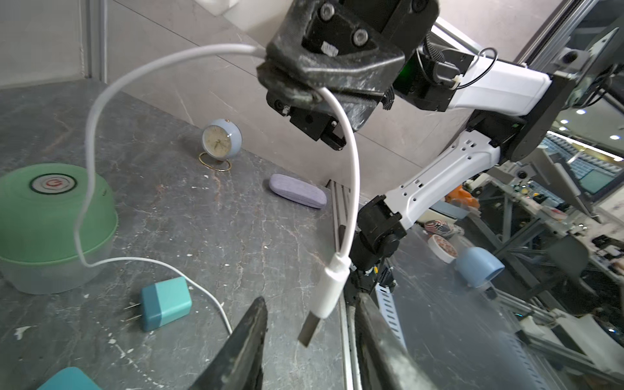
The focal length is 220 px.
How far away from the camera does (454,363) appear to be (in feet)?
1.30

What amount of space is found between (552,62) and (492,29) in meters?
0.19

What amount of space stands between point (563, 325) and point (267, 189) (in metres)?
0.94

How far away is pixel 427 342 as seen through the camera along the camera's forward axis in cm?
40.4

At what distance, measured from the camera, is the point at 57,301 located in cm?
22.8

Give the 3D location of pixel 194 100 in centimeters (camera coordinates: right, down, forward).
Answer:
(-34.1, -23.3, 63.6)

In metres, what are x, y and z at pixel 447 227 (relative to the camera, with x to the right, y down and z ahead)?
(0.452, 0.127, 0.726)

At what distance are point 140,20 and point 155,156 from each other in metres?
0.36

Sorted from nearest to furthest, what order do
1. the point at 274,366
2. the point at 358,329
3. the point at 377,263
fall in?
the point at 358,329 → the point at 274,366 → the point at 377,263

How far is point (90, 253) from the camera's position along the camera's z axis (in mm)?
224

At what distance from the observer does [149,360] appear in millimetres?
226

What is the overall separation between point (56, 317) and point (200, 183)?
10.53 inches

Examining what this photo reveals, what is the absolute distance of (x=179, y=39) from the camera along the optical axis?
0.56 m

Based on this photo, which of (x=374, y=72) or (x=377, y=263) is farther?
(x=377, y=263)

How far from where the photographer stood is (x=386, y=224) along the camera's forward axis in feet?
1.23

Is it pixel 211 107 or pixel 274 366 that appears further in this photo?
pixel 211 107

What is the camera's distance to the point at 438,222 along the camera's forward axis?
0.73 metres

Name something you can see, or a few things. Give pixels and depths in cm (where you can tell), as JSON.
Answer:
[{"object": "smooth white cable", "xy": [355, 175]}, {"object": "domed mint grinder", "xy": [51, 216]}, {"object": "veined grey counter", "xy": [237, 216], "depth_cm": 43.0}]
